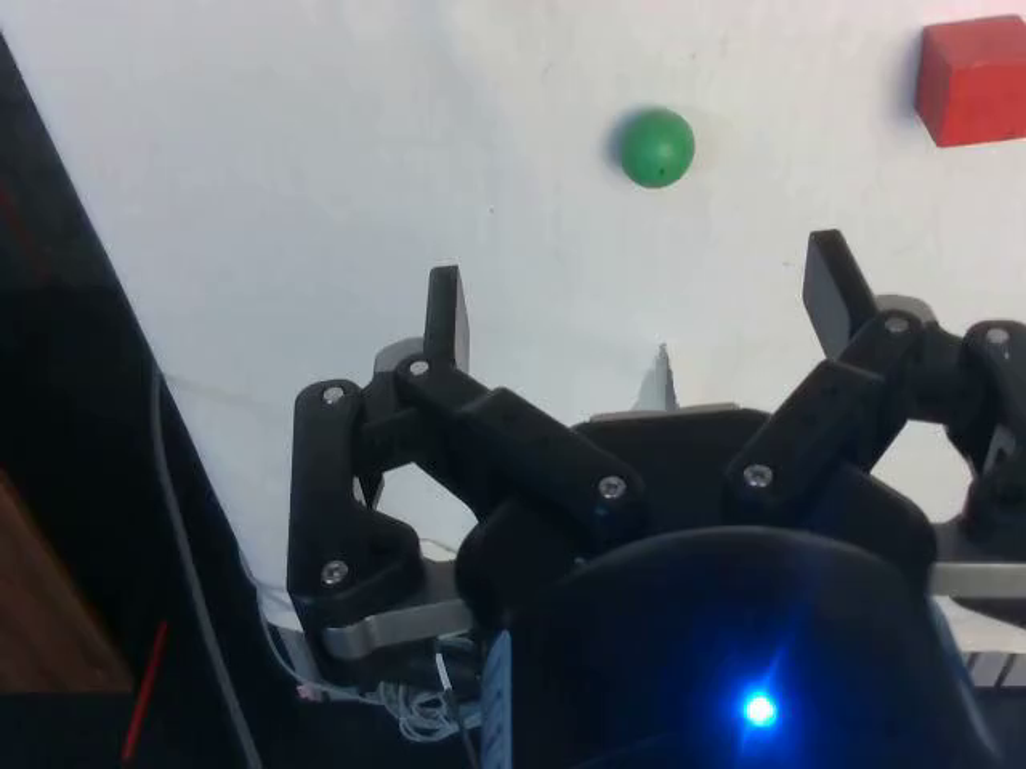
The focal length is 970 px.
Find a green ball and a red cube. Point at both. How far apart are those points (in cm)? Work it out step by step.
Green ball: at (656, 148), depth ≈ 55.1 cm
Red cube: at (975, 84), depth ≈ 50.9 cm
Offset in the image plane ≈ 16.0 cm
Depth offset = 55.1 − 50.9 = 4.2 cm
Straight-line distance = √(offset in the image plane² + depth offset²) = √(16.0² + 4.2²) = 16.5 cm
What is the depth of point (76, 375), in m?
1.465
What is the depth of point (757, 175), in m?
0.603
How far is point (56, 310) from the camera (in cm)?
155.0
